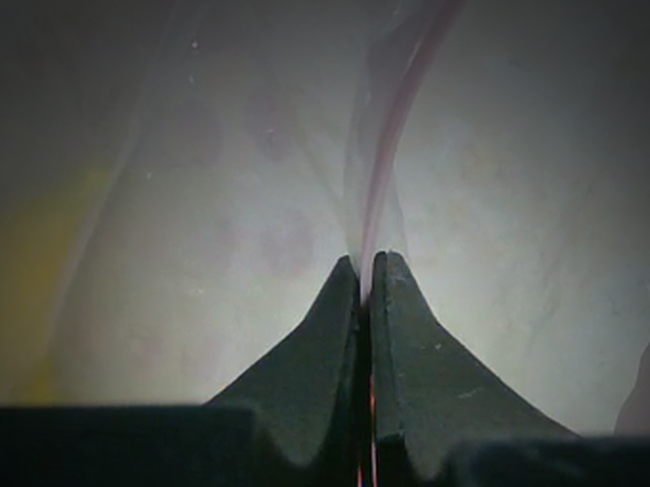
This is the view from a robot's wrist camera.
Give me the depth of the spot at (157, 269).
39.5 centimetres
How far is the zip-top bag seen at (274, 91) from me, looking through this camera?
40.1 centimetres
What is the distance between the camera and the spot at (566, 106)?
41.6 centimetres
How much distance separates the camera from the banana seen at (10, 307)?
38.8 centimetres
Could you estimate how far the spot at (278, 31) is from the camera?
40.2 centimetres
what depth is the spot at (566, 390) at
41.4 centimetres
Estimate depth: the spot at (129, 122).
39.4 centimetres
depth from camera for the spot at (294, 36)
40.2 centimetres
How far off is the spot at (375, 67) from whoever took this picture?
40.7 centimetres
